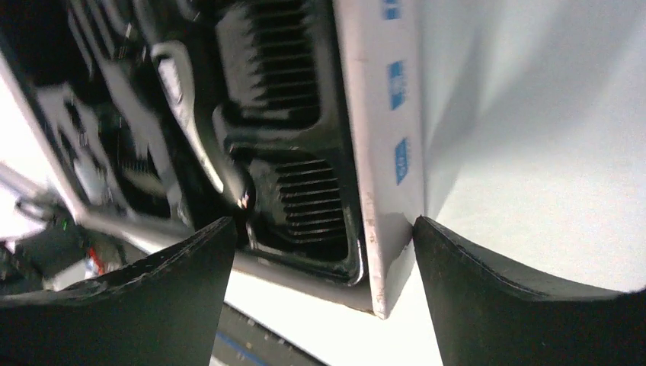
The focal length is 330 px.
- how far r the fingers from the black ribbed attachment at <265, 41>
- approx. 79 mm
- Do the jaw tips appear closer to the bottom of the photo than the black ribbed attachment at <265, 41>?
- yes
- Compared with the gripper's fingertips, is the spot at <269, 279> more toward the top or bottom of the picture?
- bottom
